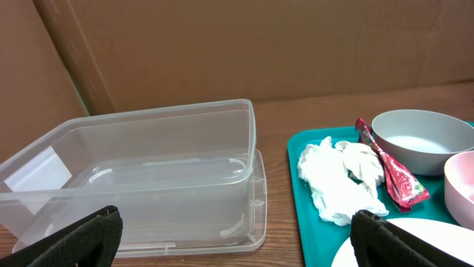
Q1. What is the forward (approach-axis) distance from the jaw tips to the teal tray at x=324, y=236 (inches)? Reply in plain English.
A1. Projected onto the approach axis, the distance from the fingertips to the teal tray at x=324, y=236 comes to 4.5 in.

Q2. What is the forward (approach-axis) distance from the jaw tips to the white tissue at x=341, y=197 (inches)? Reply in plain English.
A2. Projected onto the approach axis, the distance from the fingertips to the white tissue at x=341, y=197 comes to 5.9 in.

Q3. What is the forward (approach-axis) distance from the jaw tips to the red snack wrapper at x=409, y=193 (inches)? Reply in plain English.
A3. Projected onto the approach axis, the distance from the fingertips to the red snack wrapper at x=409, y=193 comes to 5.7 in.

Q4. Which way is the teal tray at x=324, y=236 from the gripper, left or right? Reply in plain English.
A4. With the gripper as reference, the teal tray at x=324, y=236 sits to the right.

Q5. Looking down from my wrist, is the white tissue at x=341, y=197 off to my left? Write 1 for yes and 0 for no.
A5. 0

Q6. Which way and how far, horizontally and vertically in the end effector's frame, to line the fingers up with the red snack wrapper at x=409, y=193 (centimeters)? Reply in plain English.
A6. The alignment correction needed for the red snack wrapper at x=409, y=193 in the end effector's frame is 19.6 cm right and 10.8 cm down.

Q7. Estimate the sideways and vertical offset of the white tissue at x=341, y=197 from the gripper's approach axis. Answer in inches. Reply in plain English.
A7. In the gripper's own frame, pointing the fingers straight at the white tissue at x=341, y=197 calls for a shift of 4.8 in right and 4.7 in down.

